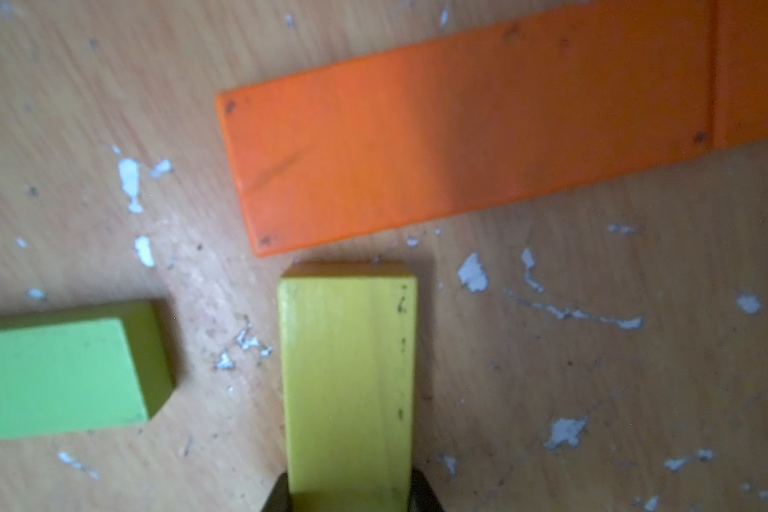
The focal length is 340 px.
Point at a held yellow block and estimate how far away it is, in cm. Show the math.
Location: (348, 374)
Endpoints: (286, 432), (413, 432)
Size in pixels = 413 - 286 = 127 px
Real size ≈ 2.9 cm
Distance = focal length × real size / size in pixels = 340 × 2.9 / 127 = 7.8 cm
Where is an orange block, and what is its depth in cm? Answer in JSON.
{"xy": [457, 139], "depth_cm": 6.5}
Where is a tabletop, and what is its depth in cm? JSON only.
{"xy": [590, 362], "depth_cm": 8.9}
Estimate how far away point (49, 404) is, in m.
0.079
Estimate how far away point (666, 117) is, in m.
0.064
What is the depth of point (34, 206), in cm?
8.0
